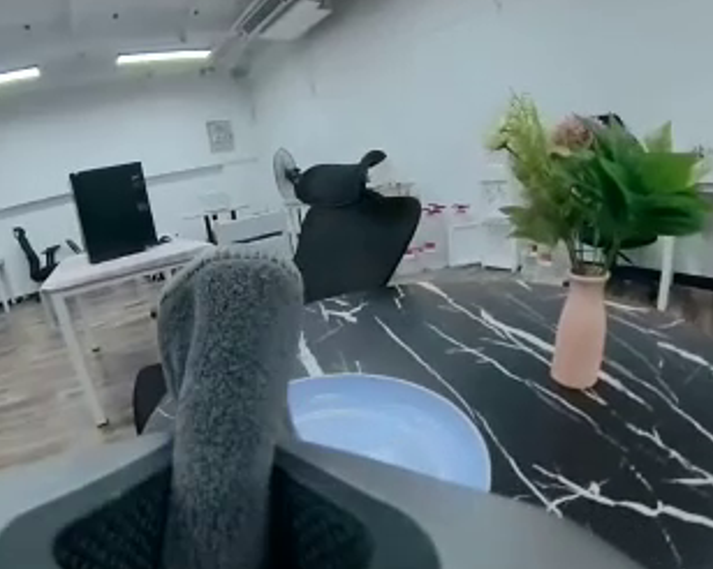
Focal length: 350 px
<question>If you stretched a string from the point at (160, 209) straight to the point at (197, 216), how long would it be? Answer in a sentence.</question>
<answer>I get 0.6 m.</answer>
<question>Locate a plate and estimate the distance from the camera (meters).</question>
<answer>(406, 429), 0.4 m</answer>
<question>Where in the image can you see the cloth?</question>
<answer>(225, 419)</answer>
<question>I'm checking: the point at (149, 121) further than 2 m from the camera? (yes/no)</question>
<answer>Yes.</answer>
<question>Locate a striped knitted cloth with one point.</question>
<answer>I don't see the striped knitted cloth anywhere in the frame.</answer>
